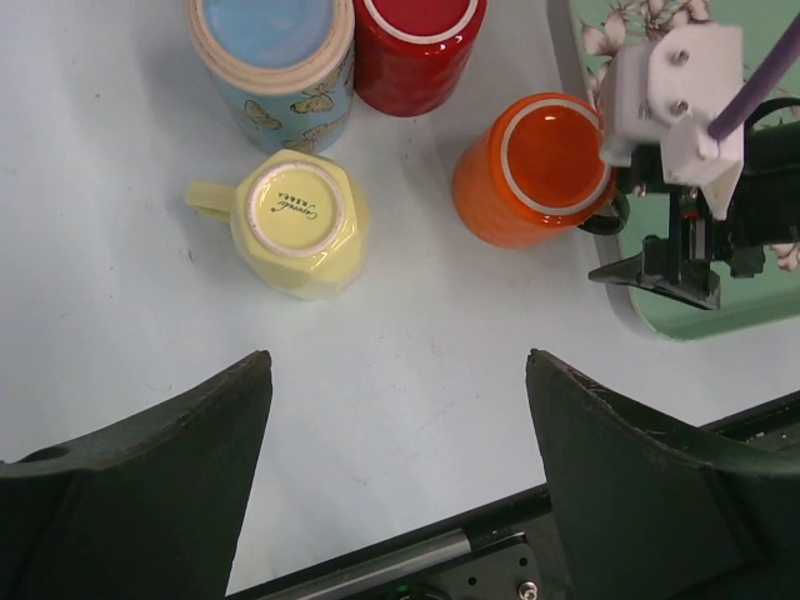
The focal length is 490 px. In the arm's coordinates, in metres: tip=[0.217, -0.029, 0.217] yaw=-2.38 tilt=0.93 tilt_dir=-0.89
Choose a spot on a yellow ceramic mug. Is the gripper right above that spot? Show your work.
Yellow ceramic mug: pixel (298, 215)
Going straight down, the gripper lands at: (373, 340)
Error right in the image ~ -0.041 m
Error up in the image ~ 0.066 m
Image right, in the arm's axes = (cos(yaw), sin(yaw)) = (cos(-2.38), sin(-2.38)) = (-0.724, -0.690)
Image up, in the arm's axes = (-sin(yaw), cos(yaw)) = (0.690, -0.724)
Move = error right * image right + error up * image up = -0.041 * (-0.724, -0.690) + 0.066 * (0.690, -0.724) = (0.075, -0.019) m
Target = tip + move = (0.217, -0.029) + (0.075, -0.019) = (0.292, -0.048) m
Distance to move = sqrt(0.075**2 + (-0.019)**2) = 0.077 m
Lined up (within 0.02 m)? 0.077 >= 0.02, so no
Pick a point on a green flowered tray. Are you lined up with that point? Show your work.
Green flowered tray: pixel (765, 299)
Going straight down, the gripper lands at: (373, 340)
Error right in the image ~ 0.317 m
Error up in the image ~ 0.029 m
Image right, in the arm's axes = (cos(yaw), sin(yaw)) = (cos(-2.38), sin(-2.38)) = (-0.724, -0.690)
Image up, in the arm's axes = (-sin(yaw), cos(yaw)) = (0.690, -0.724)
Move = error right * image right + error up * image up = 0.317 * (-0.724, -0.690) + 0.029 * (0.690, -0.724) = (-0.209, -0.240) m
Target = tip + move = (0.217, -0.029) + (-0.209, -0.240) = (0.008, -0.269) m
Distance to move = sqrt((-0.209)**2 + (-0.240)**2) = 0.318 m
Lined up (within 0.02 m)? 0.318 >= 0.02, so no
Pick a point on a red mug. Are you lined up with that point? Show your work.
Red mug: pixel (413, 43)
Going straight down, the gripper lands at: (373, 340)
Error right in the image ~ 0.021 m
Error up in the image ~ 0.172 m
Image right, in the arm's axes = (cos(yaw), sin(yaw)) = (cos(-2.38), sin(-2.38)) = (-0.724, -0.690)
Image up, in the arm's axes = (-sin(yaw), cos(yaw)) = (0.690, -0.724)
Move = error right * image right + error up * image up = 0.021 * (-0.724, -0.690) + 0.172 * (0.690, -0.724) = (0.103, -0.139) m
Target = tip + move = (0.217, -0.029) + (0.103, -0.139) = (0.320, -0.168) m
Distance to move = sqrt(0.103**2 + (-0.139)**2) = 0.173 m
Lined up (within 0.02 m)? 0.173 >= 0.02, so no
